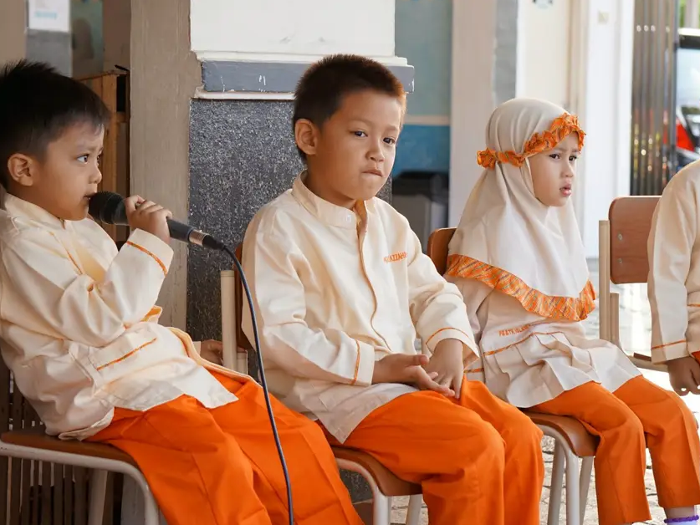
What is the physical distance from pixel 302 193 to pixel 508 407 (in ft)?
1.75

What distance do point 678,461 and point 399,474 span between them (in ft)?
2.07

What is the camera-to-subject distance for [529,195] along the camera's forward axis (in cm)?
234

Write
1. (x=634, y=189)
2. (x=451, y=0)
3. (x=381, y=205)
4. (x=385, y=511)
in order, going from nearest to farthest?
(x=385, y=511) → (x=381, y=205) → (x=451, y=0) → (x=634, y=189)

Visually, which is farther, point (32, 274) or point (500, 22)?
point (500, 22)

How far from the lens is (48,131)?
1.88 meters

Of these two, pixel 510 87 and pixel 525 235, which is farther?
pixel 510 87

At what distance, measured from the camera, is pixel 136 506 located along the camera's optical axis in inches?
94.5

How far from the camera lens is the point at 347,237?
6.82ft

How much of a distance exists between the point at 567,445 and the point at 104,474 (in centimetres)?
82

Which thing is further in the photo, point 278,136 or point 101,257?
point 278,136

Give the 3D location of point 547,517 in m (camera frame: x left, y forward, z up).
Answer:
(-0.46, 2.67, -0.60)

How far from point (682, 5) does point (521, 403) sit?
11116 millimetres

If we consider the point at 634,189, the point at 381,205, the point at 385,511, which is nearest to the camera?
the point at 385,511

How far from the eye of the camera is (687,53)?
820 cm

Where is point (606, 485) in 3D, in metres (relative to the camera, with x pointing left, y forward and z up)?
(-0.47, 2.09, -0.41)

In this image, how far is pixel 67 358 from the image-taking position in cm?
179

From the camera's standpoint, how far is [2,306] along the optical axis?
5.96 ft

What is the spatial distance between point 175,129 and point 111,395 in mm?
751

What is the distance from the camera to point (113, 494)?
243 centimetres

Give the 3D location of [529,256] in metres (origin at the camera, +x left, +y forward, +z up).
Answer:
(-0.36, 2.30, 0.01)

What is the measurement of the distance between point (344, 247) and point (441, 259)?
35 centimetres

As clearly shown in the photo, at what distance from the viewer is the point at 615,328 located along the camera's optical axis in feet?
8.12
